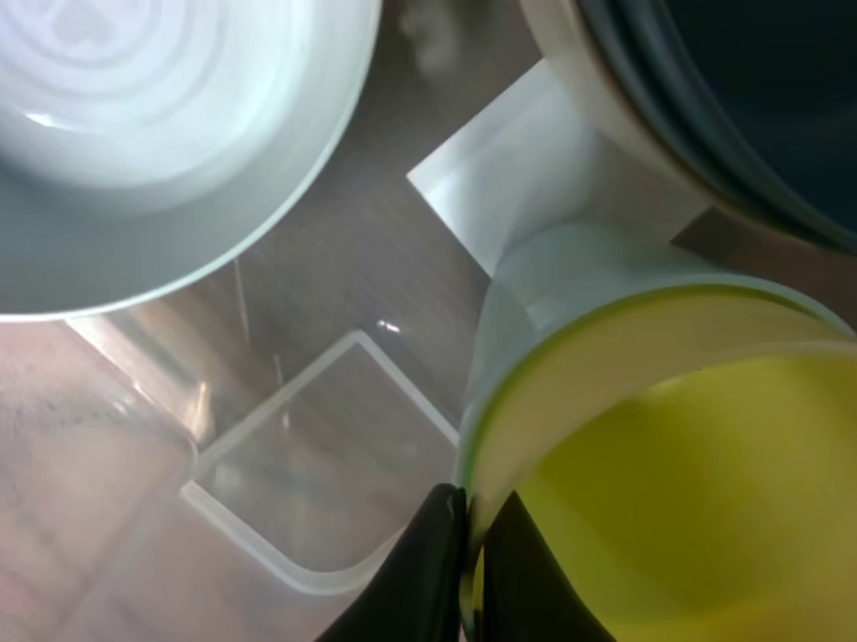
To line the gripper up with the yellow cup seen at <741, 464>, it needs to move 6.7 centimetres right.
